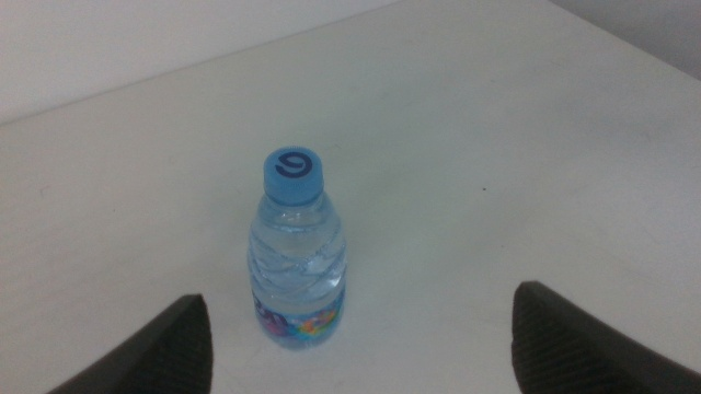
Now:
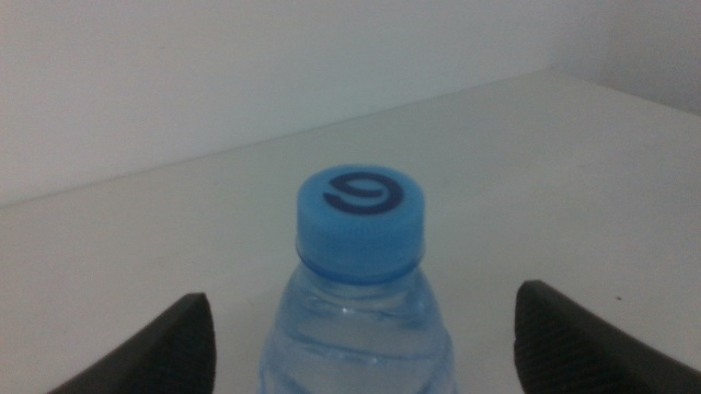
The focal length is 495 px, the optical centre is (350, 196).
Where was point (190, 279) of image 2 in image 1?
[194, 177]
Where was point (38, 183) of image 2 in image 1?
[64, 99]
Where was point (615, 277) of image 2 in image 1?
[490, 172]
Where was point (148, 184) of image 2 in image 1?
[149, 95]
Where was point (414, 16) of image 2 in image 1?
out of view
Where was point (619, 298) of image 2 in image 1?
[488, 187]
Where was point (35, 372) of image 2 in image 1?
[103, 242]
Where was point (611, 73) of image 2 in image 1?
out of view
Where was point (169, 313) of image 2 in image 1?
on the gripper
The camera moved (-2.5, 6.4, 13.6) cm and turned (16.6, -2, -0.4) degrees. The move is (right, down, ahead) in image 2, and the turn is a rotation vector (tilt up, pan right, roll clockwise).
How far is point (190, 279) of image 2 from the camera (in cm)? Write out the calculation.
Match in image 1: (194, 177)
Lens distortion: small
With the camera's turn undone = (194, 177) rotated by (-16.6, 2, 0.4) degrees = (208, 321)
Parallax in y = 321 - 279 = 42 px
Pixels from centre = 321 - 196 = 125 px
Depth = (focal length * move down - pixels from centre * move ahead) / parallax = (495 * 6.4 - 125 * 13.6) / 42 = (3168 - 1700) / 42 = 1468 / 42 = 35.0 cm
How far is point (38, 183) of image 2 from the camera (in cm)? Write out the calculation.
Match in image 1: (64, 99)
Lens distortion: small
With the camera's turn undone = (64, 99) rotated by (-16.6, 2, 0.4) degrees = (91, 242)
Parallax in y = 242 - 183 = 59 px
Pixels from centre = 242 - 196 = 46 px
Depth = (focal length * move down - pixels from centre * move ahead) / parallax = (495 * 6.4 - 46 * 13.6) / 59 = (3168 - 625.6) / 59 = 2542.4 / 59 = 43.1 cm
